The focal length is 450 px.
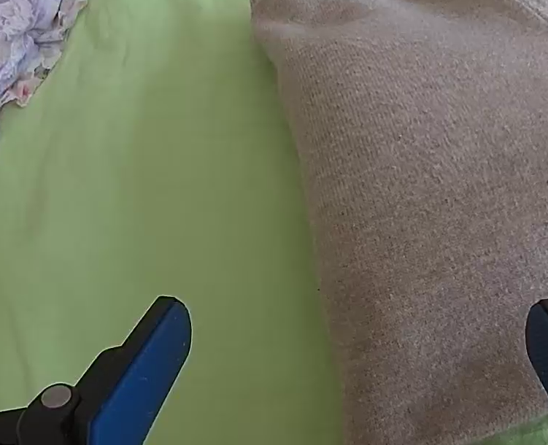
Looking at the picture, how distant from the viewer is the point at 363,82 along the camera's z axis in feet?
0.65

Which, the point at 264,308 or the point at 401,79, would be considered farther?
the point at 264,308

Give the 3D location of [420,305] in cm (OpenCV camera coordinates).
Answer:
(5.4, 3.2, 16.0)

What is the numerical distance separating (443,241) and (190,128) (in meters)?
0.20

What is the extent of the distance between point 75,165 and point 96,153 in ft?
0.07

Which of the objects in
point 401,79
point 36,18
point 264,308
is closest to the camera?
point 401,79

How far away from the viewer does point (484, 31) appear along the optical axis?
0.704ft

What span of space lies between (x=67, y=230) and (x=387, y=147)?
8.99 inches

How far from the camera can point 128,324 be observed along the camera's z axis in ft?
0.79

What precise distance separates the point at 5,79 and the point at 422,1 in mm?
423

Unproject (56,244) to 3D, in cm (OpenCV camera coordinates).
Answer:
(-15.4, 1.8, 29.1)

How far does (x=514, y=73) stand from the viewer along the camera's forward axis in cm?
18.9

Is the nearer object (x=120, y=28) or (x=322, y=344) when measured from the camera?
(x=322, y=344)

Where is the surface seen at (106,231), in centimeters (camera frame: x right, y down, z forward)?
(-11.1, 0.8, 28.3)

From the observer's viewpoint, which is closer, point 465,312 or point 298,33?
point 465,312

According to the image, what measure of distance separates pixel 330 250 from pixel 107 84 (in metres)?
0.29

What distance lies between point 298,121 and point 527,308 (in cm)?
13.4

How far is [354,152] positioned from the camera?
0.610 ft

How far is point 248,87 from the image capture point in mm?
312

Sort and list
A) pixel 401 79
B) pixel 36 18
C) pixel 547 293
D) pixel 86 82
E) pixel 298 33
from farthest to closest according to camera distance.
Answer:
pixel 36 18 > pixel 86 82 > pixel 298 33 > pixel 401 79 > pixel 547 293

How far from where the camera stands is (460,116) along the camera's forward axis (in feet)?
0.59

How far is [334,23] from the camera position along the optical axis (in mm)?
241

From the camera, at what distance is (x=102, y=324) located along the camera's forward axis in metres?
0.25
